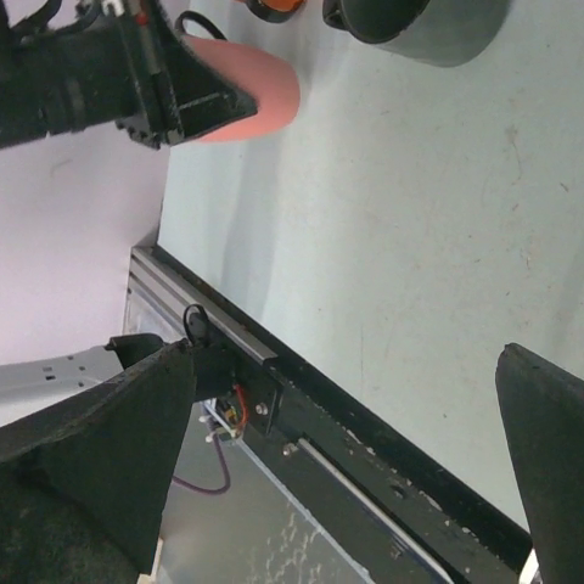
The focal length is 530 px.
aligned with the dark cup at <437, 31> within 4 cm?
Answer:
No
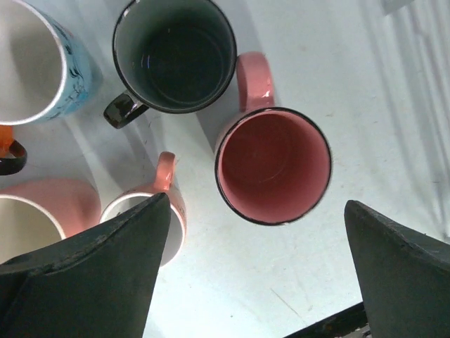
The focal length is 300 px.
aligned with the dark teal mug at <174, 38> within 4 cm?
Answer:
No
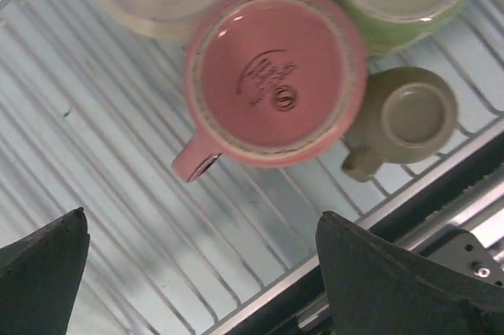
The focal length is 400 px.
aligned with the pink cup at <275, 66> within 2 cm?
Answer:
No
